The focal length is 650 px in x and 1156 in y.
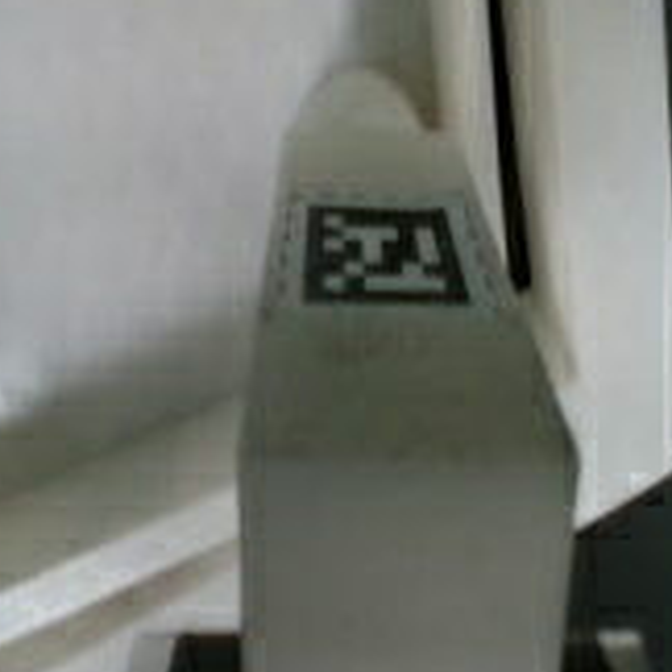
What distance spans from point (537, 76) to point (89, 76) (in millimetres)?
87

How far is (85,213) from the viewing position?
0.138 m

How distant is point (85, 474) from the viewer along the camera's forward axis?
0.146 meters

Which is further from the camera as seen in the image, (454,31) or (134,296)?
(134,296)

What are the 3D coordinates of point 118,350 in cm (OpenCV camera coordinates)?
(-4.8, 0.2, 14.5)

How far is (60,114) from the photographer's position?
13.3 cm

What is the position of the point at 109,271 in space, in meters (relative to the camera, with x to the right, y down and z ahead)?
(-0.048, -0.008, 0.141)

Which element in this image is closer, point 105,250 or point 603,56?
point 603,56

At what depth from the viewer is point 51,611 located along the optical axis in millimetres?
129

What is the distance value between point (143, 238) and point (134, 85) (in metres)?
0.018

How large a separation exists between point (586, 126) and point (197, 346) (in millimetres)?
84

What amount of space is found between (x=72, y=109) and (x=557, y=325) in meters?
0.099

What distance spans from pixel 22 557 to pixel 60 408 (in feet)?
0.068

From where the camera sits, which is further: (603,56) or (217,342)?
(217,342)

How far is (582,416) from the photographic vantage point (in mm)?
127

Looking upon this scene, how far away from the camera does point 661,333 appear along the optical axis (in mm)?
124

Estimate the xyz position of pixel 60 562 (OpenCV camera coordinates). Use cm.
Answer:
(-5.4, 2.5, 13.0)

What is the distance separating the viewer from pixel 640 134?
0.378ft

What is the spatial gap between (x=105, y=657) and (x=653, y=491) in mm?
131

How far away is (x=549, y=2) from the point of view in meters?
0.109

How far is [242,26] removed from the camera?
5.20 inches
